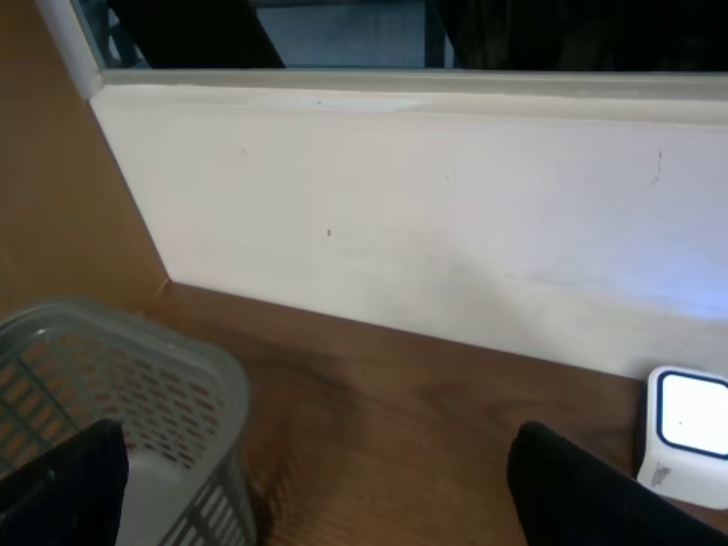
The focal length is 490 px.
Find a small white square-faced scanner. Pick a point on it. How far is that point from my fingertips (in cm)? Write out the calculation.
Where the fingertips would meet: pixel (309, 447), depth ≈ 9.5 cm
Small white square-faced scanner: pixel (693, 470), depth ≈ 49.5 cm
Forward = object depth − fingertip depth = 49.5 − 9.5 = 40.0 cm
Right of the fingertips ≈ 38.7 cm
Down from the fingertips ≈ 16.7 cm
Straight-line distance = √(forward² + right² + down²) = √(40.0² + 38.7² + 16.7²) = 58.1 cm
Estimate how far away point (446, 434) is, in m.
0.63
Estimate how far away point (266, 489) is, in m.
0.61
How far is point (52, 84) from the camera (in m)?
0.65
